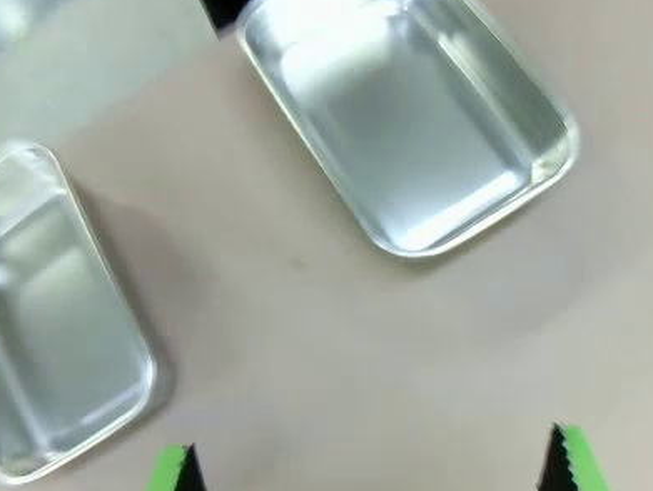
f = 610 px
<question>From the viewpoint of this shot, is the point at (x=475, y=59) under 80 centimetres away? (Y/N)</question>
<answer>Y</answer>
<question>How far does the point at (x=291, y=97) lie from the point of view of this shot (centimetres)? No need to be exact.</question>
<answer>The point at (x=291, y=97) appears at a camera distance of 38 centimetres.</answer>
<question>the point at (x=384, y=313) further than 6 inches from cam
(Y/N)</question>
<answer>Y</answer>
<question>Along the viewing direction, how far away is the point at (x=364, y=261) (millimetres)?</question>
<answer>Measured from the camera, the point at (x=364, y=261) is 357 millimetres away.</answer>
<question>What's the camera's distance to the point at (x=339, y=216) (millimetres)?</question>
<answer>The depth of the point at (x=339, y=216) is 364 millimetres.</answer>
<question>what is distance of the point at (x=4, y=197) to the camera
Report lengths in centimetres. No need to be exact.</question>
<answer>The distance from the camera to the point at (x=4, y=197) is 37 centimetres.</answer>
